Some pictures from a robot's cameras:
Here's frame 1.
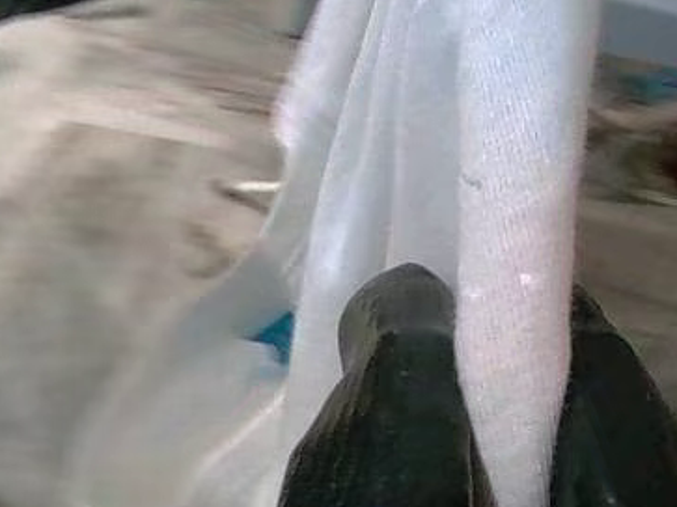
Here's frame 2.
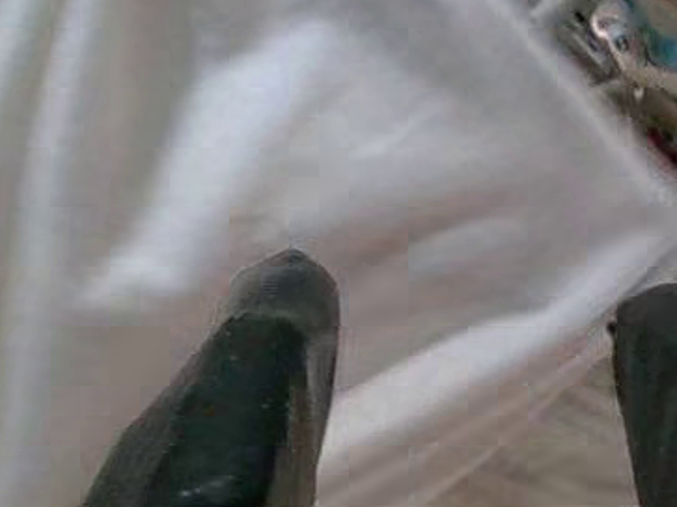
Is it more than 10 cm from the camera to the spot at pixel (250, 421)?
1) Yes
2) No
2) No
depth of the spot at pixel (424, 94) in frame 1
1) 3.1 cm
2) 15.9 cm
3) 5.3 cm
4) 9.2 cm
4) 9.2 cm
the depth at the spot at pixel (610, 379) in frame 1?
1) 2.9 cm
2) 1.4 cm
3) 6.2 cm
3) 6.2 cm
